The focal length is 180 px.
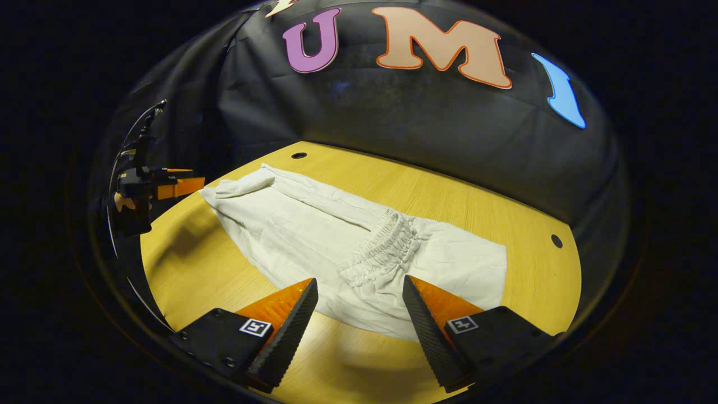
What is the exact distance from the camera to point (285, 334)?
66 mm

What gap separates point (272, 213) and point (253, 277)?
0.157m

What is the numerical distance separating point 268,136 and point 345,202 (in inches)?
22.99

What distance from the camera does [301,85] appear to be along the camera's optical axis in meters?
0.441

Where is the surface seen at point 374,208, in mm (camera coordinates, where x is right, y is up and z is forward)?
(29, -4, 358)

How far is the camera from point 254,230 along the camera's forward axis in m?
0.289

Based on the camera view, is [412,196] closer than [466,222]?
No

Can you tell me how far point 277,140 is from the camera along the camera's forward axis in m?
0.679

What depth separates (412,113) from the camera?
0.428 meters

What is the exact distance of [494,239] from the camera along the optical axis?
28.9cm

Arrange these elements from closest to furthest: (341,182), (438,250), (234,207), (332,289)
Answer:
1. (332,289)
2. (438,250)
3. (234,207)
4. (341,182)

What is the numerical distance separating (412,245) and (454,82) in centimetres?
45.7

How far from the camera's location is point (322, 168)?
520 millimetres

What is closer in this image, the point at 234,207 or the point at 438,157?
the point at 234,207

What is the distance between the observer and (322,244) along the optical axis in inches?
10.91

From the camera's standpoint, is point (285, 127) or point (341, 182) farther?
point (285, 127)

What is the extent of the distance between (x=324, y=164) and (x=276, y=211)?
26.5 centimetres

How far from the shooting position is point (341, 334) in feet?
0.537

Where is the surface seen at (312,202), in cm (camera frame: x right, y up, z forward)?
(-10.0, 1.0, 36.6)

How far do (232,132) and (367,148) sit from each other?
699 mm

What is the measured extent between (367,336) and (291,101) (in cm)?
73.2

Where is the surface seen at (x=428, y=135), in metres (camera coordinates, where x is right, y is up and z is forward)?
(0.198, 0.232, 0.455)

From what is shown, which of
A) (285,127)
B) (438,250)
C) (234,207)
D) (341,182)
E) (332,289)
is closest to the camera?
(332,289)
